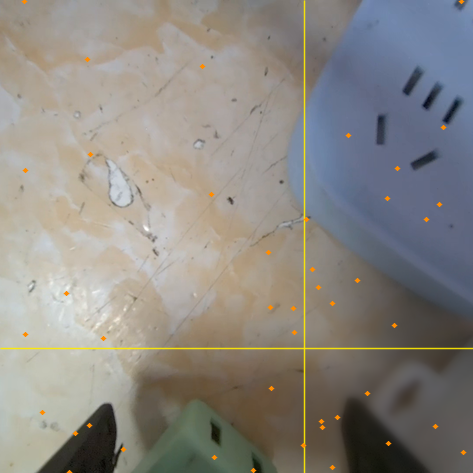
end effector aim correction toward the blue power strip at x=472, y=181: Right by 0.066 metres, up by 0.069 metres.
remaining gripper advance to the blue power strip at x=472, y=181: 0.015 metres.
